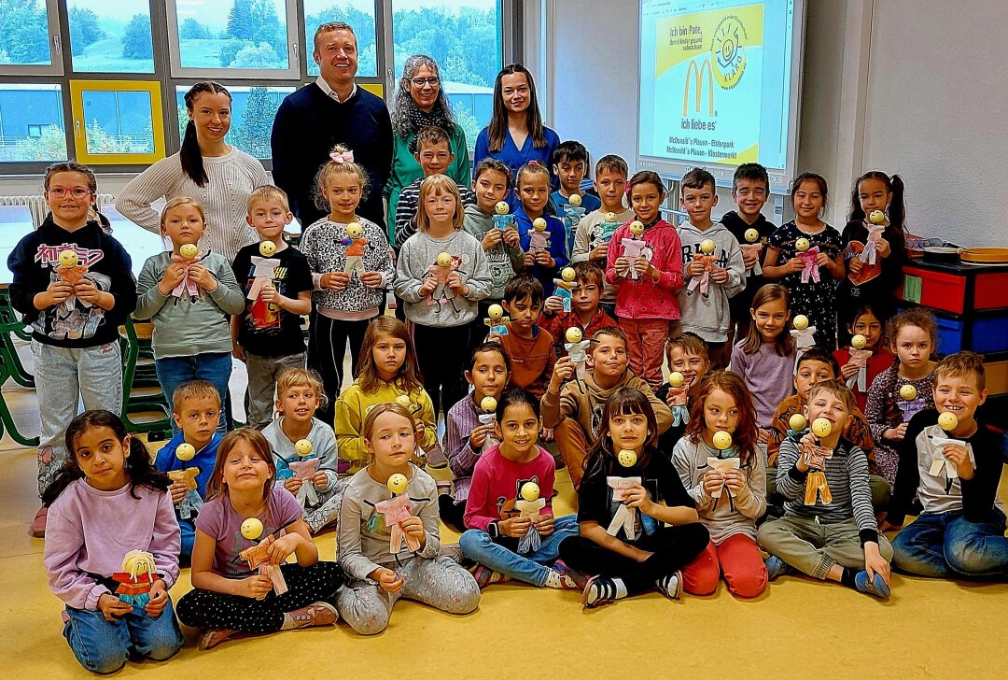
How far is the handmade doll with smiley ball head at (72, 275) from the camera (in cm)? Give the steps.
Edge pixels: (61, 250), (73, 310)
Physical size ≈ 24.4 cm
Apparent size = sqrt((73 - 61)^2 + (310 - 250)^2) = 61 px
Focal length ≈ 950 px
Depth = focal length * physical size / apparent size = 950 * 24.4 / 61 = 380.0 cm
